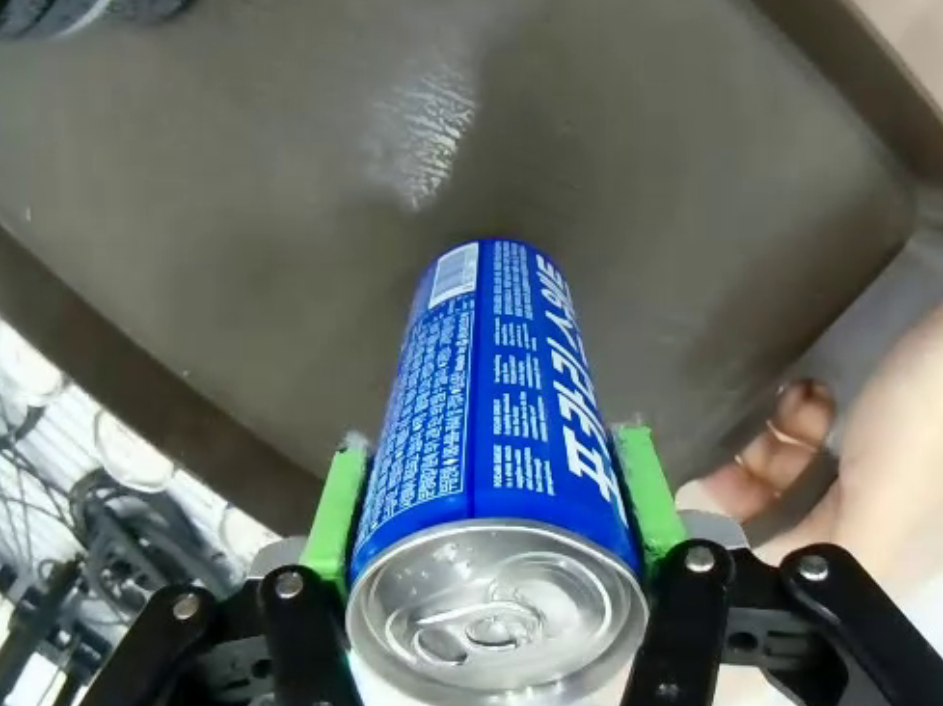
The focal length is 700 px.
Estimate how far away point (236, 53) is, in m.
0.22
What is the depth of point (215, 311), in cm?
26.1
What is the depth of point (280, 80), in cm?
22.5
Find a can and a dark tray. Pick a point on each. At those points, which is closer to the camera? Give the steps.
Can: at (498, 606), depth ≈ 10.2 cm
Dark tray: at (450, 39), depth ≈ 22.4 cm
Depths: 10.2 < 22.4
Closer: can
